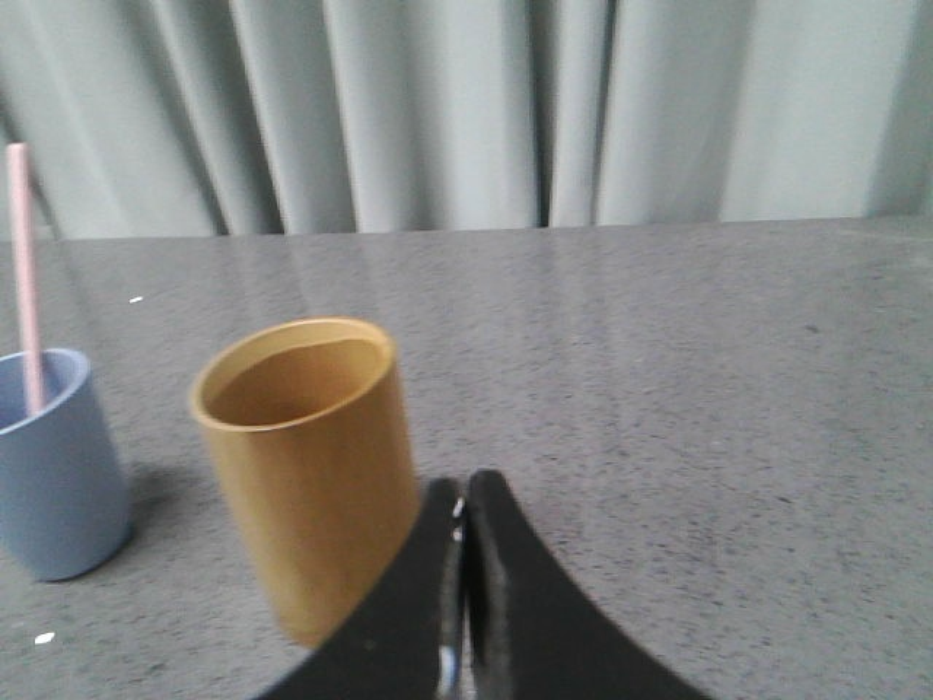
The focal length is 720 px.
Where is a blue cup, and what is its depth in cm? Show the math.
Position in the image: (57, 467)
Edges: (65, 349), (65, 579)
Size in pixels = 579 − 349 = 230 px
Actual size ≈ 12.0 cm
Distance = focal length × actual size / size in pixels = 720 × 12.0 / 230 = 37.6 cm
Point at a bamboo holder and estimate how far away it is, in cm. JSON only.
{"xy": [309, 467], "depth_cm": 27.0}
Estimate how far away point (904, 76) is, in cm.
56.7
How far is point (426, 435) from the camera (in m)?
0.449
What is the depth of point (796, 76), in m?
0.599
